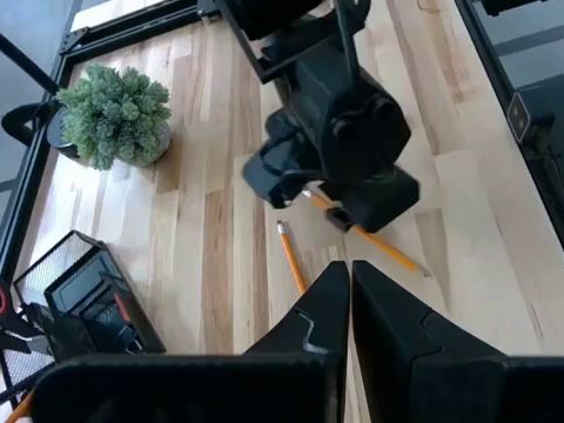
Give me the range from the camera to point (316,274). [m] 0.44 m.
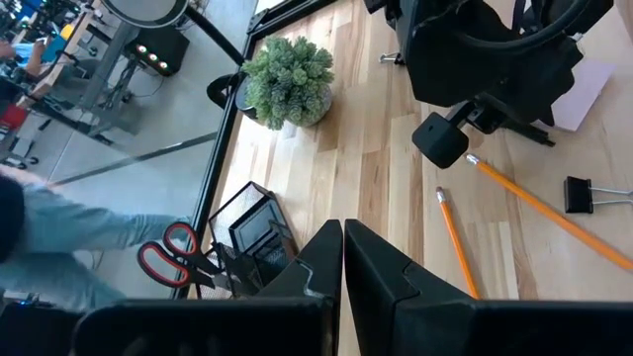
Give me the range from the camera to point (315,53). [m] 0.48 m.
